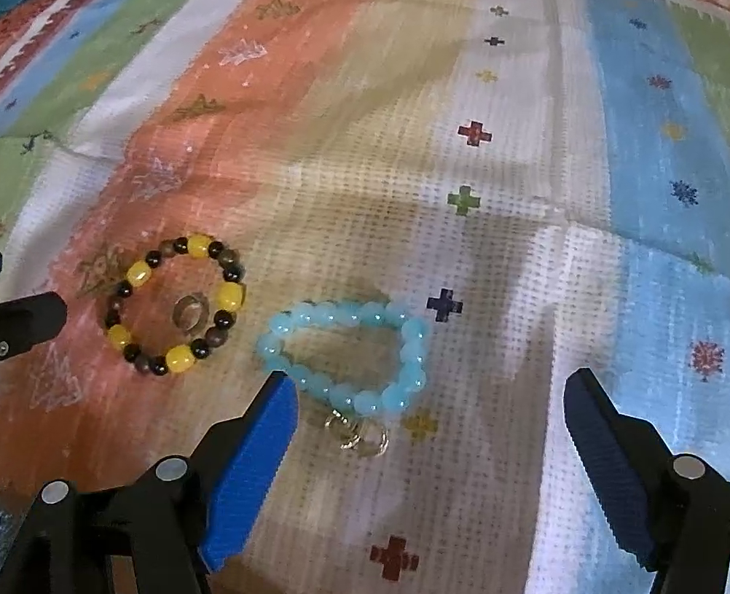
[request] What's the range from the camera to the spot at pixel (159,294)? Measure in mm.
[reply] 220 mm.
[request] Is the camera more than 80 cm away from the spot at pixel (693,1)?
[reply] no
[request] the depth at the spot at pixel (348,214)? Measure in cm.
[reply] That's 22.9 cm.
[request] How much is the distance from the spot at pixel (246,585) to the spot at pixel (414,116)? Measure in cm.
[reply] Just about 26.4 cm.
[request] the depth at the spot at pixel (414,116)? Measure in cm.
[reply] I'd say 25.5 cm.
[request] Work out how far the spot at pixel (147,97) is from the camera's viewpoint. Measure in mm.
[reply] Maybe 290 mm.
